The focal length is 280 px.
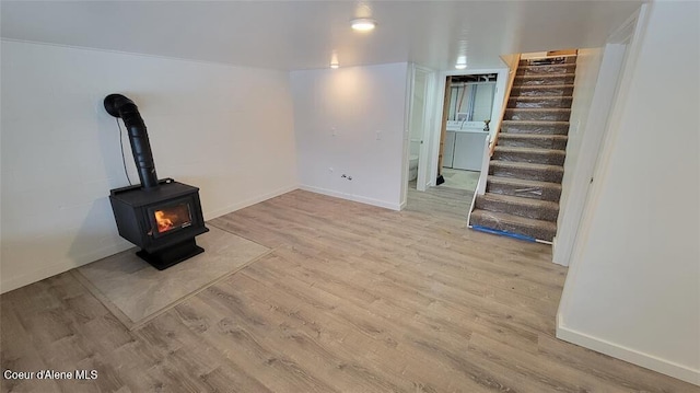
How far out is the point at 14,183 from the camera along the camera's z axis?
7.63 feet

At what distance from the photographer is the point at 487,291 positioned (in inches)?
94.7

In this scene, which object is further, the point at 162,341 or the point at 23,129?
the point at 23,129

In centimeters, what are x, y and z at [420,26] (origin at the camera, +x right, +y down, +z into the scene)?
(49, -117, 197)

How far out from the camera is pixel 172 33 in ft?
6.96

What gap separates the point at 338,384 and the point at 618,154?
200cm

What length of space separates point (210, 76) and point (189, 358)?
314 centimetres

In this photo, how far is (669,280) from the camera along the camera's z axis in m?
1.58

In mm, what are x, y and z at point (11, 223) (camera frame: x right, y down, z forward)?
(-2792, 226, 2348)

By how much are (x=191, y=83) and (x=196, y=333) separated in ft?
9.16

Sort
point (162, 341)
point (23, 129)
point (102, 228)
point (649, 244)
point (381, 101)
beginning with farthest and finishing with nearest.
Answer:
point (381, 101), point (102, 228), point (23, 129), point (162, 341), point (649, 244)

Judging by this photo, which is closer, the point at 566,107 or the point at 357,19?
the point at 357,19

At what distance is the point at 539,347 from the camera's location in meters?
1.87

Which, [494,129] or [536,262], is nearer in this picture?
[536,262]

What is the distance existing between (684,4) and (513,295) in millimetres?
2011

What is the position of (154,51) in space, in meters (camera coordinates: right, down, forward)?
(-1.92, -1.42, 2.80)

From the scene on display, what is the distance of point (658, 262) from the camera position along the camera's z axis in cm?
158

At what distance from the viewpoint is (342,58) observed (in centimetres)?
332

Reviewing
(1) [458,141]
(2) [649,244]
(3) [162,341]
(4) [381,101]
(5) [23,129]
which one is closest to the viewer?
(2) [649,244]

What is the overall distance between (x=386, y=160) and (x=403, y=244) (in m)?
1.41

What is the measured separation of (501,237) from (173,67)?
425cm

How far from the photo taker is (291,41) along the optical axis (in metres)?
2.39

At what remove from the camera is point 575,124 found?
3.05 m
